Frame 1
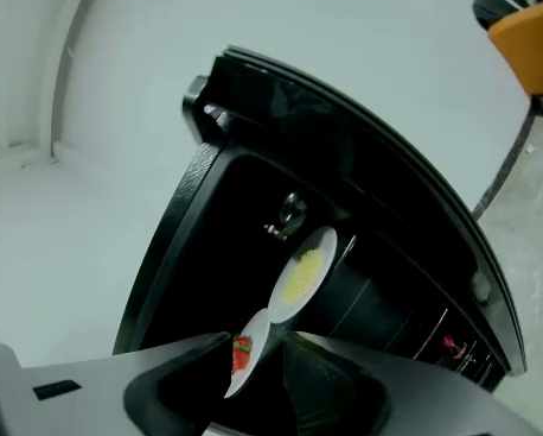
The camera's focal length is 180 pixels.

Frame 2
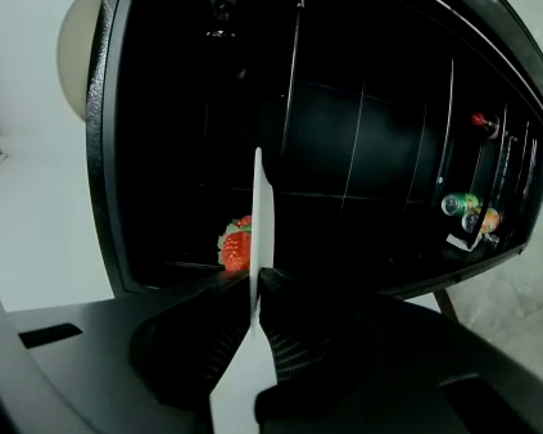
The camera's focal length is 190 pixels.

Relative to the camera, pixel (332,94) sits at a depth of 37.5 cm.
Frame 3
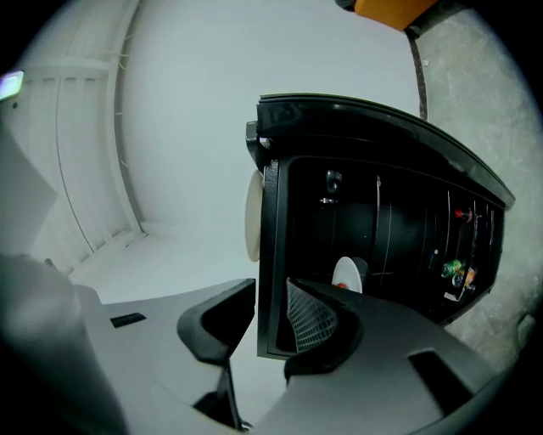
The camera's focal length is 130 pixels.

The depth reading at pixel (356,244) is 41.4 cm.
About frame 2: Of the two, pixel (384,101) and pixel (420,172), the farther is pixel (420,172).
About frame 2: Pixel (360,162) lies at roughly 45.6 cm from the camera.
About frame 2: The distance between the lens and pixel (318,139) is 42.3 cm.
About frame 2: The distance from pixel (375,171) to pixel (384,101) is 18.3 cm.
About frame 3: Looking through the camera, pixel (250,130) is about 12.3 cm away.
